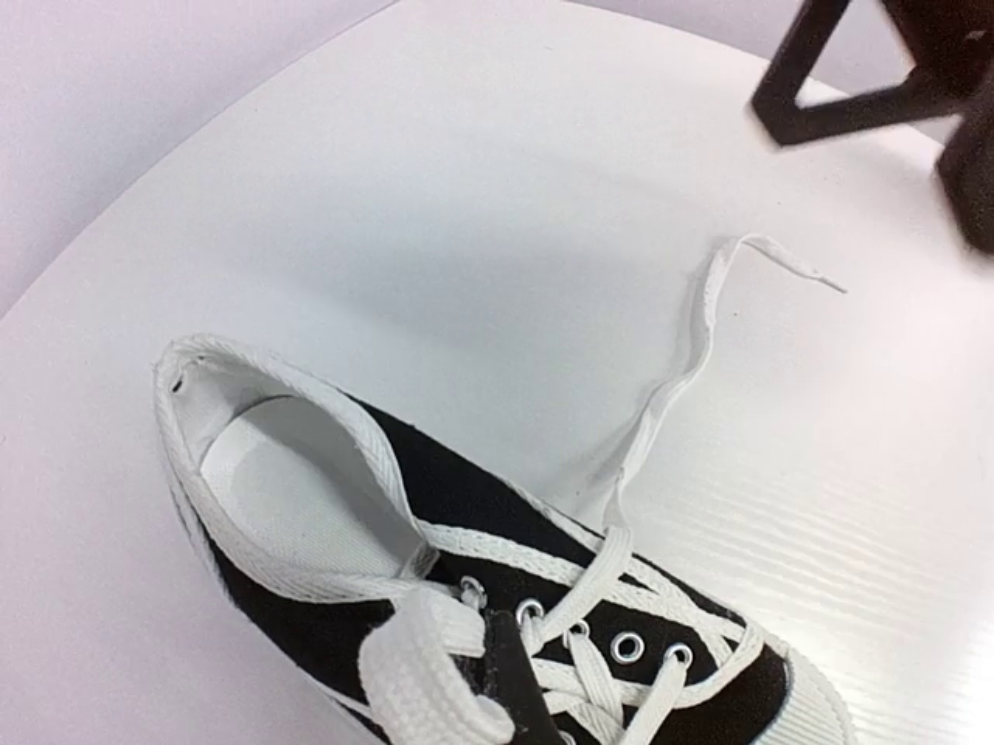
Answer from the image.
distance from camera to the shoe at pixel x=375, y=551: 5.9 inches
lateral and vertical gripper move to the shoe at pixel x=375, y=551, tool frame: 1.3 inches to the left, 1.1 inches down
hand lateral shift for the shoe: 1.3 inches to the left
